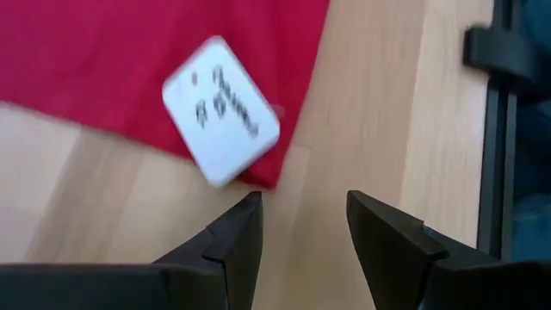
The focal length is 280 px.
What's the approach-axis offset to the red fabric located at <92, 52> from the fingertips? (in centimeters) 3.4 cm
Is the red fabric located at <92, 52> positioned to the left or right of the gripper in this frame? left
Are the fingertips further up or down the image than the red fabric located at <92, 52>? down
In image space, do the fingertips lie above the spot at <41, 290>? yes
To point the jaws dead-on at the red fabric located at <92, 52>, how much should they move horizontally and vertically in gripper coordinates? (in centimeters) 9.3 cm left; 5.8 cm up
